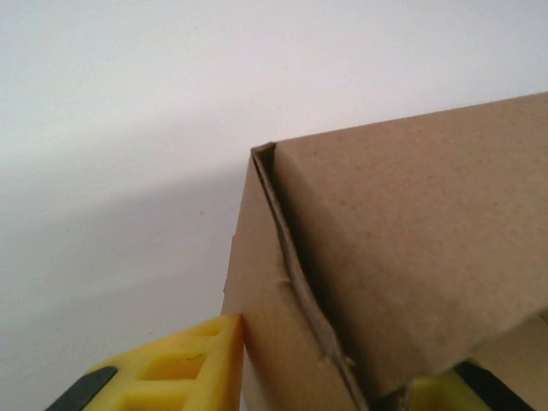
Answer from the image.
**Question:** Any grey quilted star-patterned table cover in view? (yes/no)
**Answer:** No.

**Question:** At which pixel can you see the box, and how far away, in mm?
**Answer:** (411, 240), 57 mm

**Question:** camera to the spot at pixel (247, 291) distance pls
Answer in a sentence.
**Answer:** The estimated depth of the spot at pixel (247, 291) from the camera is 84 mm.

